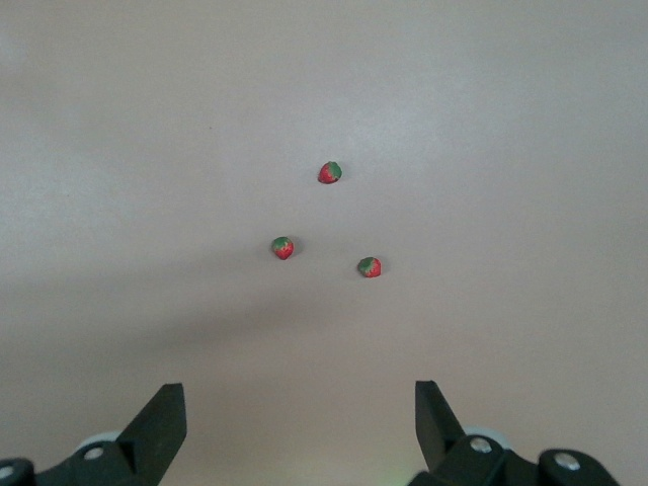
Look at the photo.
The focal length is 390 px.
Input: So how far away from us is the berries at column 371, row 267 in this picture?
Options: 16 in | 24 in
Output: 24 in
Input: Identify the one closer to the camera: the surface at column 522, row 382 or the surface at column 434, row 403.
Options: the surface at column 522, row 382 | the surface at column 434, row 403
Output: the surface at column 434, row 403
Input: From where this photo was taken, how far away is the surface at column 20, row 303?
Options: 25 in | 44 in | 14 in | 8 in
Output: 25 in
